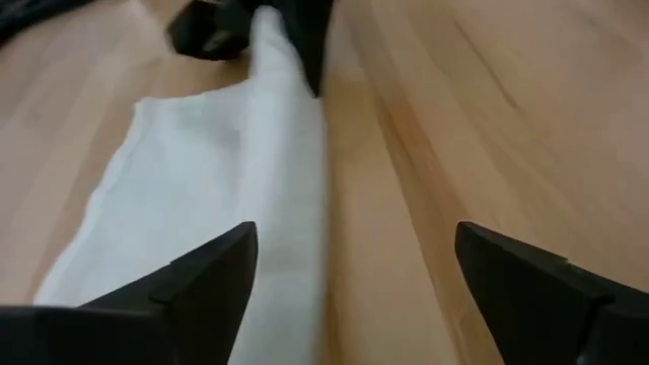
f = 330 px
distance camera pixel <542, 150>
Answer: approximately 17.2 cm
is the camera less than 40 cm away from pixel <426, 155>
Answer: yes
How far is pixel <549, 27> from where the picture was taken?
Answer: approximately 22.6 cm
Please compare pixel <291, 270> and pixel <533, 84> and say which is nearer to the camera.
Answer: pixel <291, 270>
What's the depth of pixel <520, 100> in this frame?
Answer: approximately 19.5 cm
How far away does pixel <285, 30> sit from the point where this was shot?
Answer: approximately 21.7 cm
